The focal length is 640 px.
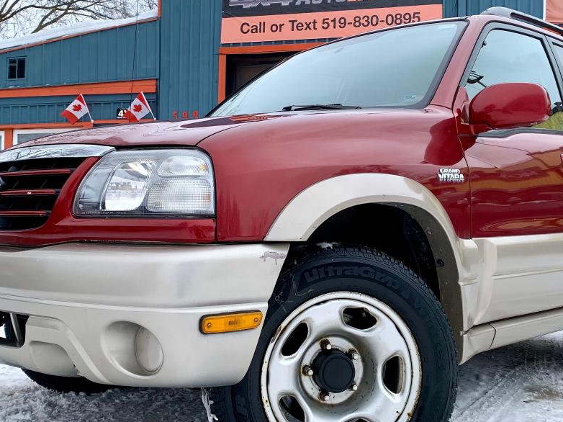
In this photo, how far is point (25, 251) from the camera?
1.91 metres

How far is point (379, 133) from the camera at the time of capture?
2128 millimetres

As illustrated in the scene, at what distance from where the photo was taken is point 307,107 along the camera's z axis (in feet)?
8.11

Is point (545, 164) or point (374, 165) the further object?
point (545, 164)

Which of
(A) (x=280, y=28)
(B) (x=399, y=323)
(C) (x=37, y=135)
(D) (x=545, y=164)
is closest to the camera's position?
(B) (x=399, y=323)

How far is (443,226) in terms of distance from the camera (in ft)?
7.27

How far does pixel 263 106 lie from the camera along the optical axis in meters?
2.86

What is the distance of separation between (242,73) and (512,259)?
9.57 m

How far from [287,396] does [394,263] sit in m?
0.54

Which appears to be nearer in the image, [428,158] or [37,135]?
[428,158]

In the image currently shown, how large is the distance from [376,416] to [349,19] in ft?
30.0

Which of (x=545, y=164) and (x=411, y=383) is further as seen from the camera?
(x=545, y=164)

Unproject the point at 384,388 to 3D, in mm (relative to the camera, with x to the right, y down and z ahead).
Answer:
(324, 558, 2021)

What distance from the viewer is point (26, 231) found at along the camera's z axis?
78.2 inches

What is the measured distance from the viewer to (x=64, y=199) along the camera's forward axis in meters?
1.91

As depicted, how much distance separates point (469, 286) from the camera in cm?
231

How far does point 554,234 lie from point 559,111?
2.27 ft

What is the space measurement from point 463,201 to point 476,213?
0.09 m

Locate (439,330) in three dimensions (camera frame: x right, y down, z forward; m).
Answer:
(0.51, 0.38, 2.06)

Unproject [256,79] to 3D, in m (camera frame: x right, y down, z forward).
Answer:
(-0.13, -0.72, 3.46)

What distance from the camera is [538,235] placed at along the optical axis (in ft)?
8.56

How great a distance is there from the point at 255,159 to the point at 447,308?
3.22 ft

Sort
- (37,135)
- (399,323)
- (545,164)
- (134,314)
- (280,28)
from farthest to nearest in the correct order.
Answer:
(37,135) > (280,28) > (545,164) > (399,323) > (134,314)
